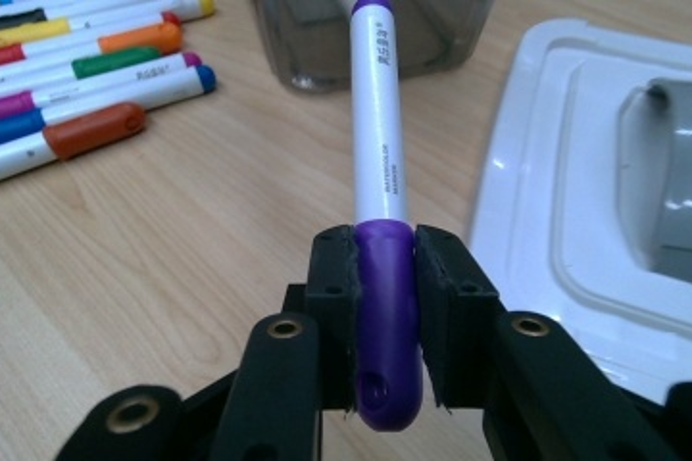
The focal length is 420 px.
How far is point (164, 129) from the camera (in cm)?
22.9
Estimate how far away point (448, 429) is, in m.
0.150
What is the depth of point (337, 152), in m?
0.221
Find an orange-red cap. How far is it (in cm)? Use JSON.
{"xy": [108, 125], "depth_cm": 21.4}
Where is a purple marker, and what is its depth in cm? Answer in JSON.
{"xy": [387, 350], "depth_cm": 8.7}
